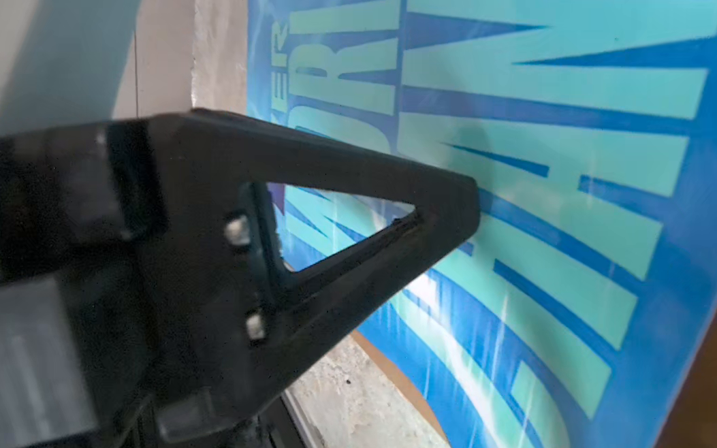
Question: Check: the surface at 667,101 nearer than 0.06 metres to camera? True or false?
Answer: False

Question: The surface at 417,286 and the surface at 218,229: which one is nearer to the camera?
Answer: The surface at 218,229

Question: the depth at the surface at 496,260? Roughly is fine.
Answer: ~0.13 metres

Question: Looking at this photo, what's the depth of the surface at 376,177? Roughly is fine.
Answer: ~0.11 metres

Question: What's the depth to the surface at 626,34? Roughly is fine.
Answer: ~0.08 metres

Question: What's the spatial distance between the surface at 585,9 and the surface at 496,260? Roughly is fine.
Answer: ~0.07 metres

Question: Quick check: how far is the surface at 376,177 from the surface at 417,286? Roughly is fine.
Answer: ~0.07 metres

Question: depth from camera for the surface at 585,9
Roughly is fine.
Answer: ~0.09 metres

